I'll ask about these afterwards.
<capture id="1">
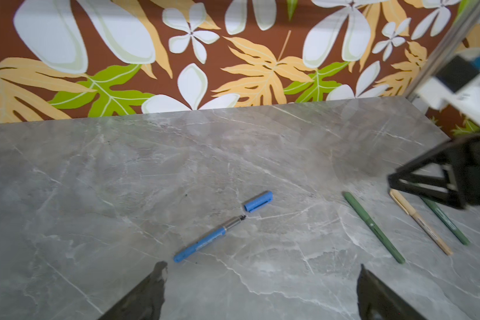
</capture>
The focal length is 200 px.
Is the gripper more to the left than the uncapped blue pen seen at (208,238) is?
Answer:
no
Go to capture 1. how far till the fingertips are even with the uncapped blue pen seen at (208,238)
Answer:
About 16.1 cm along the axis.
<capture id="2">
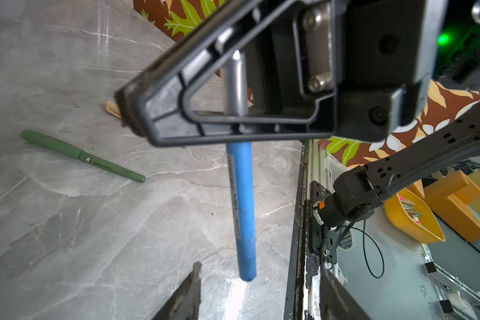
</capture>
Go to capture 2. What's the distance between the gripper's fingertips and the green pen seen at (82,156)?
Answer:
Around 29.1 cm to the green pen seen at (82,156).
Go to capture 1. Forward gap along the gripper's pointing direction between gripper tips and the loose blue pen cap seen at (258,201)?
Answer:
It's 22.5 cm.
